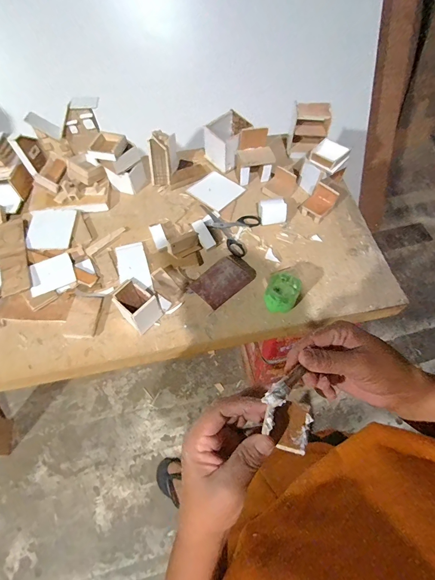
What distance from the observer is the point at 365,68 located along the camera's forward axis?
1133 mm

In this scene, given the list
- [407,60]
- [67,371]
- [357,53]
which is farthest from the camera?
[407,60]

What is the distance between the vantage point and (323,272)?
0.599m

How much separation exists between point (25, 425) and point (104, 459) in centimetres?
35.6

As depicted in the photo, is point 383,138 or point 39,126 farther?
point 383,138

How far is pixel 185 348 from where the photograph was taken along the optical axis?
1.751ft

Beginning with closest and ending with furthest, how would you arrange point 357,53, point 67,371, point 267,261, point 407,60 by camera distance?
1. point 67,371
2. point 267,261
3. point 357,53
4. point 407,60

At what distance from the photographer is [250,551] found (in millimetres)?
264

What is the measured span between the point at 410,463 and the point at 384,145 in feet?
5.734

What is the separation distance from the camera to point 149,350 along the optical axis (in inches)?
20.79

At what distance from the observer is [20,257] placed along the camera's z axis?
0.591 m

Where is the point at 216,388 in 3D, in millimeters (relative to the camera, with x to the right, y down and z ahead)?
(-3, 410, 1261)

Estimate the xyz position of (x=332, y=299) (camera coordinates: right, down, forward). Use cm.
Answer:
(21.7, 1.8, 57.3)

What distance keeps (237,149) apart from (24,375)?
63.0 centimetres

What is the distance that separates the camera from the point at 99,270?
1.984 feet

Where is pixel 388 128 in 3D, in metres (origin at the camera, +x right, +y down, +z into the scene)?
(0.881, -0.832, 1.553)

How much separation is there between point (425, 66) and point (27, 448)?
2937mm

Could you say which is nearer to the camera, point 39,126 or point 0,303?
point 0,303

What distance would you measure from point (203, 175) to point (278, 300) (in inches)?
15.45

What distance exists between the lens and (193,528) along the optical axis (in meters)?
0.254

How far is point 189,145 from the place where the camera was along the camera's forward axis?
1.109 metres

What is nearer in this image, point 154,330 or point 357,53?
point 154,330

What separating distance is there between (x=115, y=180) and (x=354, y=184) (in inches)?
39.81
